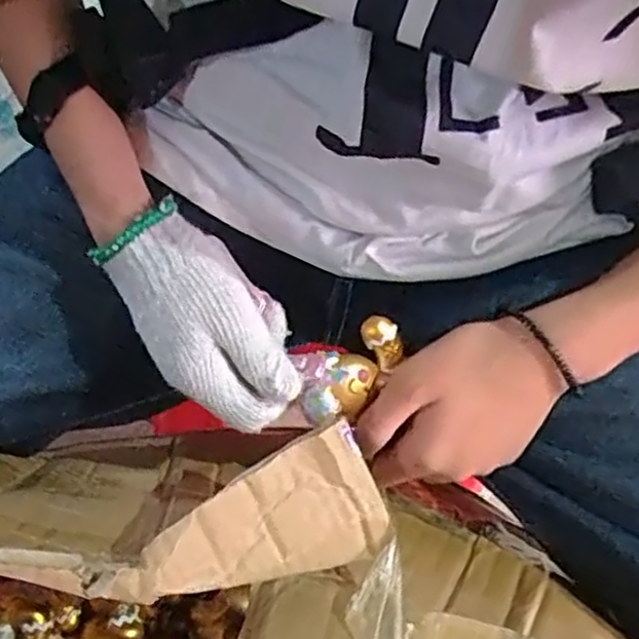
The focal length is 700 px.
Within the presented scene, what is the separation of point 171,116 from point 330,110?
0.101 meters

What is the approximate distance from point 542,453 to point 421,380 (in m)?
0.089

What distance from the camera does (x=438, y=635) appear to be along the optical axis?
35.0 centimetres

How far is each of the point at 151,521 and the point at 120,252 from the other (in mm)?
149

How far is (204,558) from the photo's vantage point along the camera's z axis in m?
0.318

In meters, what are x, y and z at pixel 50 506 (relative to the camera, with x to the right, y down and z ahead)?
(-0.156, 0.108, 0.374)

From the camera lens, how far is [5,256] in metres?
0.390

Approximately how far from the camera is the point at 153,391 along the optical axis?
1.465 feet

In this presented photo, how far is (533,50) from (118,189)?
19.4 centimetres

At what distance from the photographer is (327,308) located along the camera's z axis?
1.422ft

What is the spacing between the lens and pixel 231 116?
39.3 cm

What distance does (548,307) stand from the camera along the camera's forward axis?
0.380 metres

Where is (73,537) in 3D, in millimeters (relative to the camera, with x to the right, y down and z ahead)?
(-128, 113, 335)

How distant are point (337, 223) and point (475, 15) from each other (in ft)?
0.409

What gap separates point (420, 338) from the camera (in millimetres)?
426

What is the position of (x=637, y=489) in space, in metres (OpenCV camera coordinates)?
(0.161, 0.092, 0.394)

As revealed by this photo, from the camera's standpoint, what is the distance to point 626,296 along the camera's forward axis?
0.370m

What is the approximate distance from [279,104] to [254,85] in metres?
0.017
